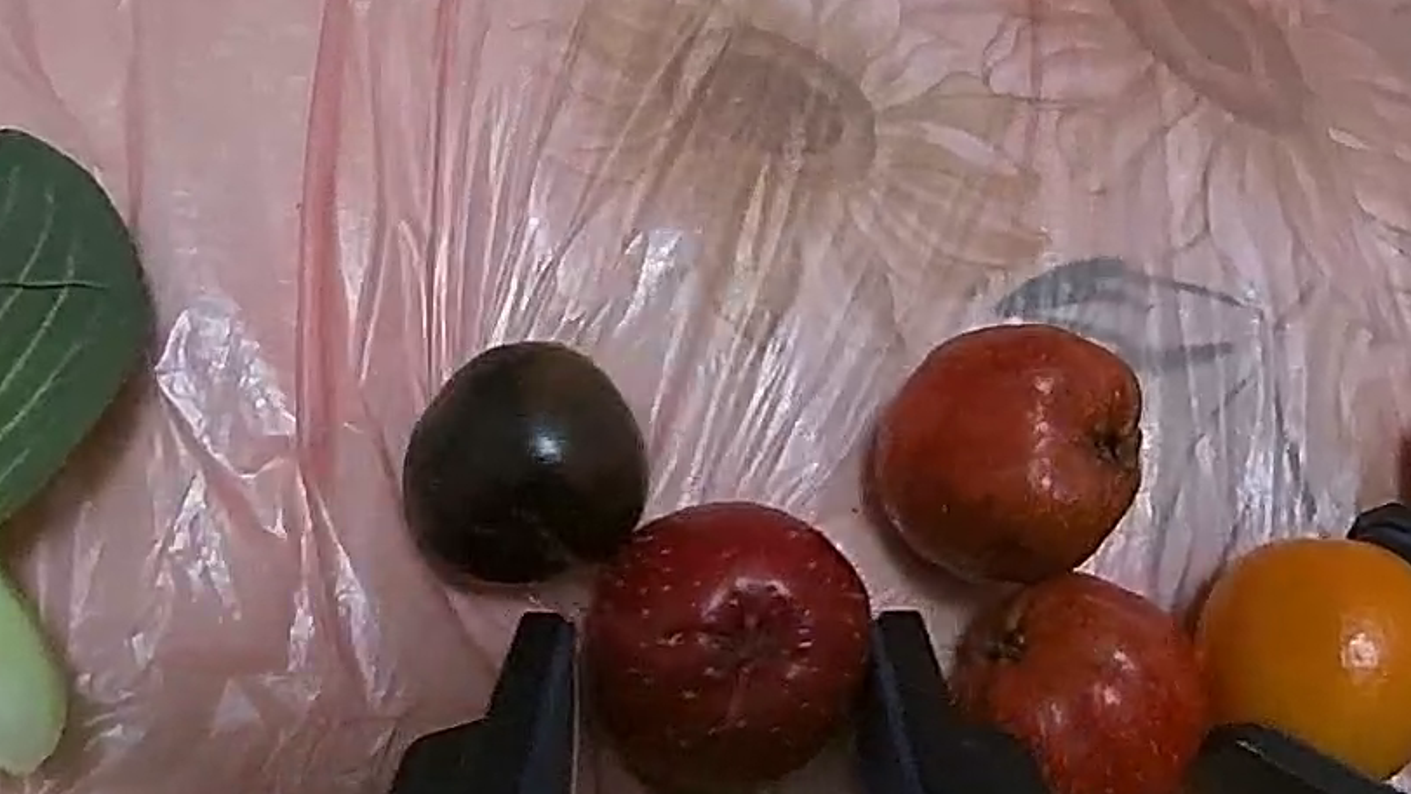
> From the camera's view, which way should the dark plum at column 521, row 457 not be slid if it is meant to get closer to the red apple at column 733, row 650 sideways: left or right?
left
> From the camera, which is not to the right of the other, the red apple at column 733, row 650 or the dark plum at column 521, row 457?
the dark plum
